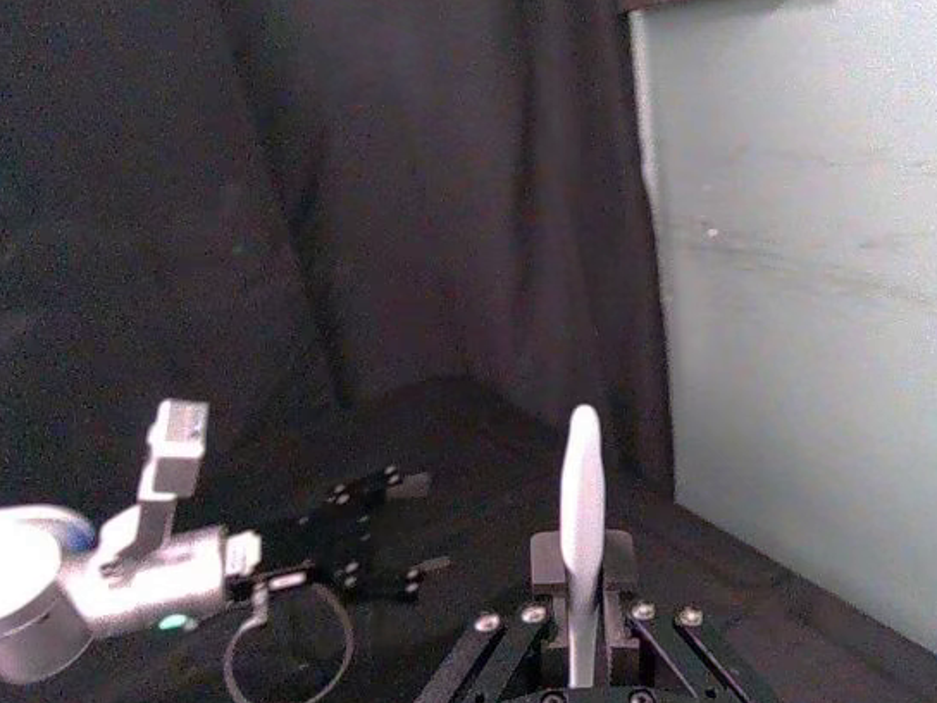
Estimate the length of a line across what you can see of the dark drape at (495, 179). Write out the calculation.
Actual size ~ 47.4 cm
Opposite edges: (283, 206), (637, 162)
Apparent size = sqrt((637 - 283)**2 + (206 - 162)**2) = 357 px
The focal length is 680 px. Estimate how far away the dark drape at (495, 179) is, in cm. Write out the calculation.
Distance from the camera = focal length * actual size / apparent size = 680 * 47.4 / 357 = 90.3 cm
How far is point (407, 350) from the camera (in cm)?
99.6
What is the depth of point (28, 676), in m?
0.430
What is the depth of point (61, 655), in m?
0.435
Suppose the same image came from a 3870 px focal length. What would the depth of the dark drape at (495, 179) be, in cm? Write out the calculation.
Distance from the camera = focal length * actual size / apparent size = 3870 * 47.4 / 357 = 513.8 cm
